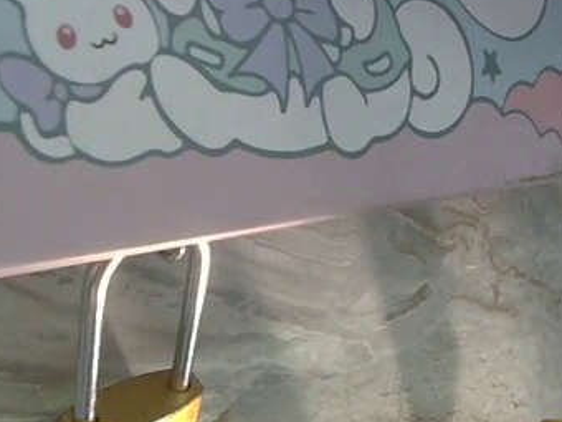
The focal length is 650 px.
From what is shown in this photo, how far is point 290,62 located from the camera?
8.3cm

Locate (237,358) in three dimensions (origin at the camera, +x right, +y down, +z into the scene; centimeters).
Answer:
(-1.1, 3.9, 17.3)

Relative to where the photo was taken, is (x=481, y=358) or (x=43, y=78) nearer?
(x=43, y=78)

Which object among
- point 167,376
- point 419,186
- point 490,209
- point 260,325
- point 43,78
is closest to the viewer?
point 43,78

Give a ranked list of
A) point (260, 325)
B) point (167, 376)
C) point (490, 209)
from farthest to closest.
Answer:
point (490, 209)
point (260, 325)
point (167, 376)

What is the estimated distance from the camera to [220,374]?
0.557ft

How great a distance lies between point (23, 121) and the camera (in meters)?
0.062

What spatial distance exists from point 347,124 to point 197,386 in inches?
3.04

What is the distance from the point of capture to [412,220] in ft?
0.704

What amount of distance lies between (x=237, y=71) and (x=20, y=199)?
2.9 cm

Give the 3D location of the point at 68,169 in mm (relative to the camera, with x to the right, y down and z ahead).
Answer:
(-21, -4, 66)

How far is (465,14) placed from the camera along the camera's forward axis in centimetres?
10.5

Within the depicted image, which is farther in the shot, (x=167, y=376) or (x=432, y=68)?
(x=167, y=376)

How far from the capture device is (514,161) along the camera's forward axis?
0.384ft

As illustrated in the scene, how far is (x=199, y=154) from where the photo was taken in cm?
7.5

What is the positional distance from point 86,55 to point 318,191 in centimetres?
3.5

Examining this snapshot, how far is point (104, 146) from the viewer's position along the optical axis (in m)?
0.068

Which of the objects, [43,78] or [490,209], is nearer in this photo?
[43,78]

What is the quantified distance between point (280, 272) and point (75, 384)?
61mm

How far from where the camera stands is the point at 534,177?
12.3 centimetres

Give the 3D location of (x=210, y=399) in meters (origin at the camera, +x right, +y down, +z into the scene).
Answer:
(-0.018, 0.049, 0.168)

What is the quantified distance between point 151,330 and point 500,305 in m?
0.152

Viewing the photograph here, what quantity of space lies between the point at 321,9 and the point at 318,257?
4.36 inches
